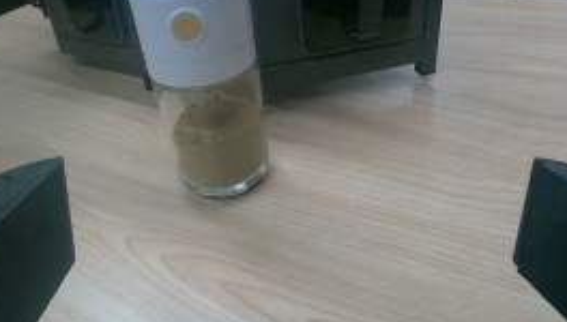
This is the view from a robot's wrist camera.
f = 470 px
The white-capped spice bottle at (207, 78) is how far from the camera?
roughly 0.235 meters
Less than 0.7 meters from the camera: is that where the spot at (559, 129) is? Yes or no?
yes
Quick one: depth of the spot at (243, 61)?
roughly 0.241 meters
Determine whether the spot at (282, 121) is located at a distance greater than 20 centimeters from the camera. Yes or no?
yes
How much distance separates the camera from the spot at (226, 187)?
roughly 0.283 meters
